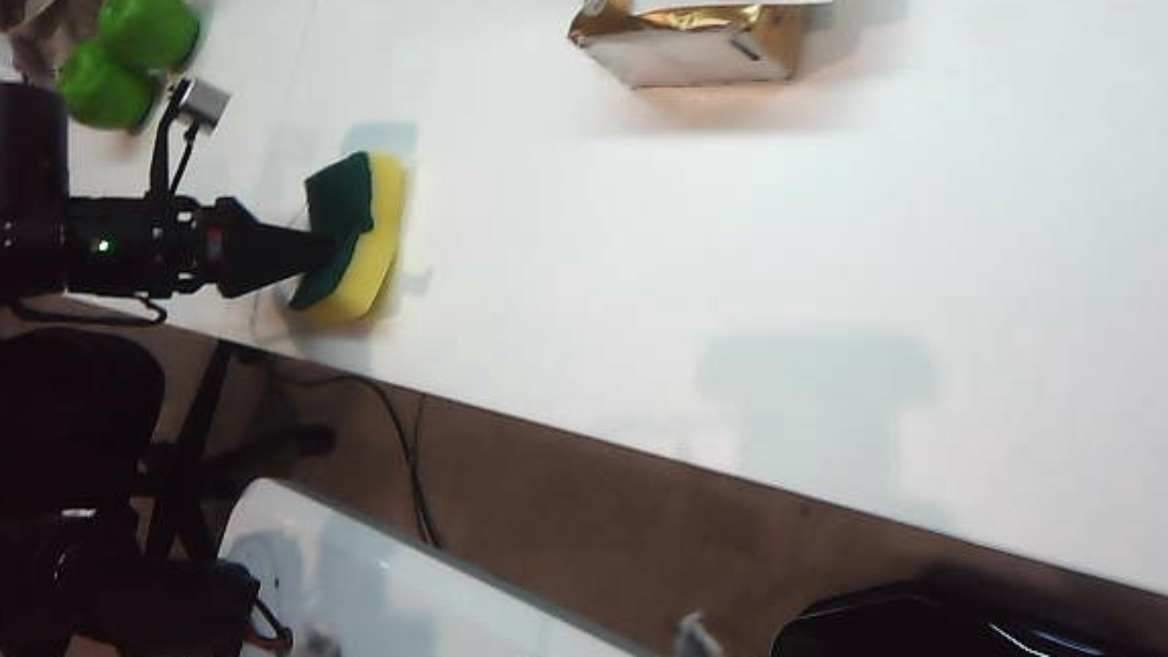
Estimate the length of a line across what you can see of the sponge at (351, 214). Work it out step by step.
Real size ~ 10.8 cm
Edge pixels: (337, 322), (360, 153)
Size in the image = sqrt((360 - 337)**2 + (322 - 153)**2) = 171 px
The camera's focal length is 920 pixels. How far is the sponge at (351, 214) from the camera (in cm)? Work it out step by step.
Distance from the camera = focal length * real size / size in the image = 920 * 10.8 / 171 = 58.1 cm
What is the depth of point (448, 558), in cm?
52.8
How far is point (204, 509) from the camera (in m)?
2.08
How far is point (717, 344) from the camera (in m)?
0.41
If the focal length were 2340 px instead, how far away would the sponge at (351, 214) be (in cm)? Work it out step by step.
Distance from the camera = focal length * real size / size in the image = 2340 * 10.8 / 171 = 147.8 cm
